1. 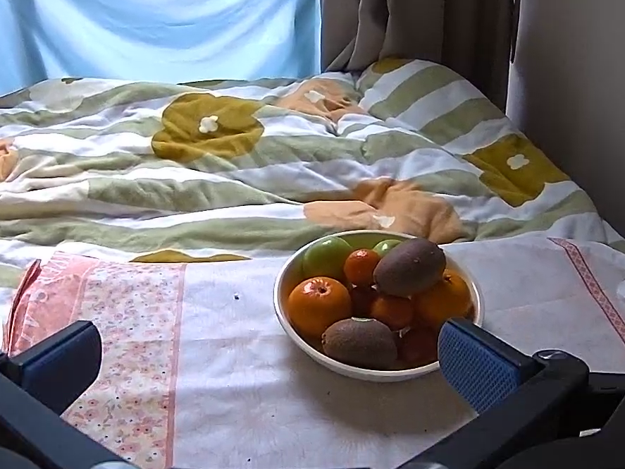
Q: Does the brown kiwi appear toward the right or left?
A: Right
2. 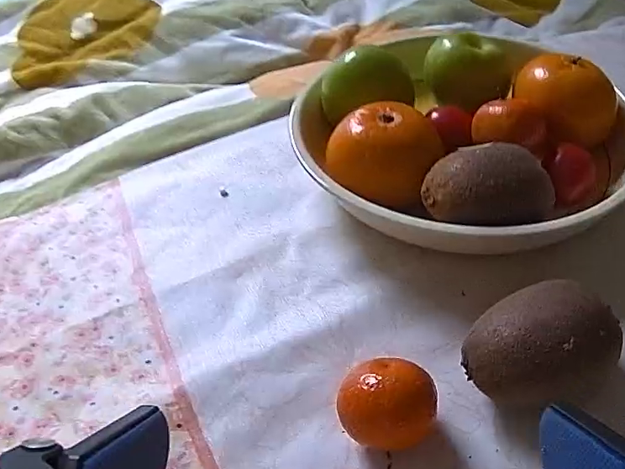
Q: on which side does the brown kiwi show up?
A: Right
